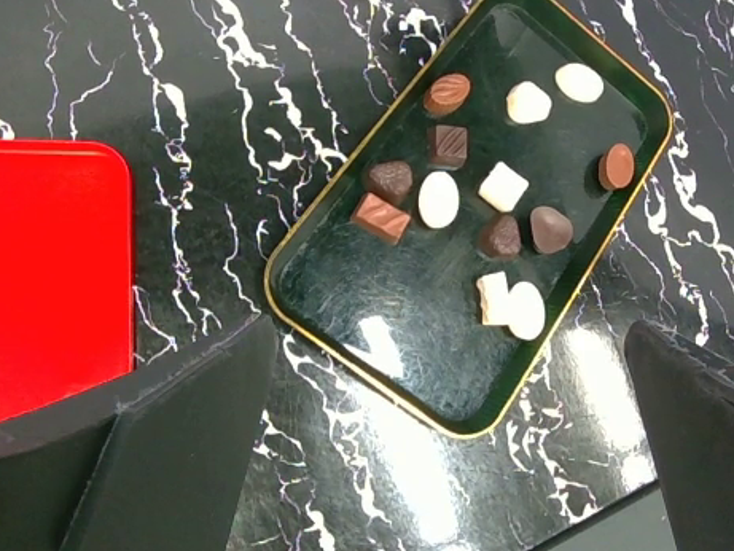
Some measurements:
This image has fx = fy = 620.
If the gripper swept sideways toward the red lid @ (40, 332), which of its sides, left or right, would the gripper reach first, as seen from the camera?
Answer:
right
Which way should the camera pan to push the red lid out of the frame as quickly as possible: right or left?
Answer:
right
